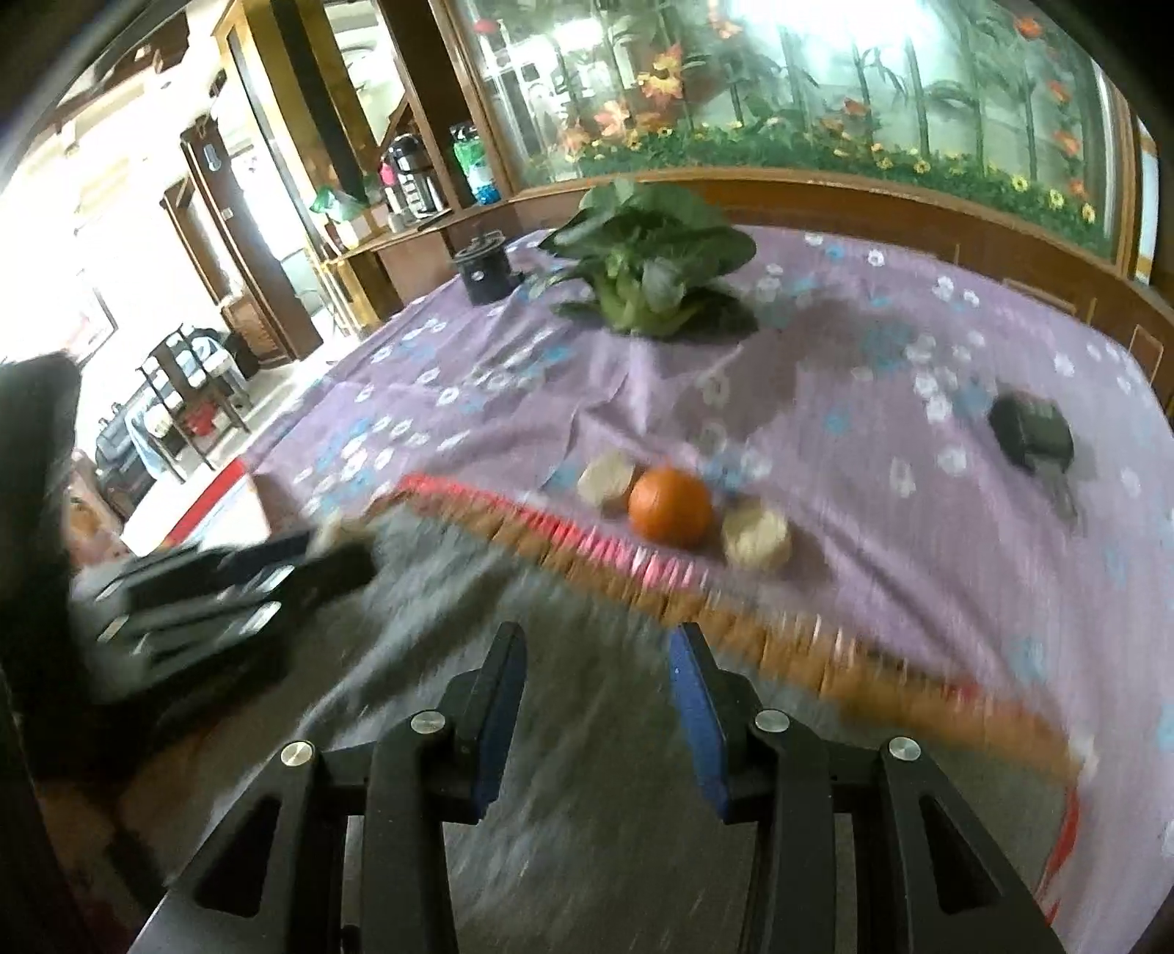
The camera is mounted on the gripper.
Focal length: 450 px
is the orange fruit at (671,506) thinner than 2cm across nope
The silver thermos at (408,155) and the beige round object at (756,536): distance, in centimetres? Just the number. 193.1
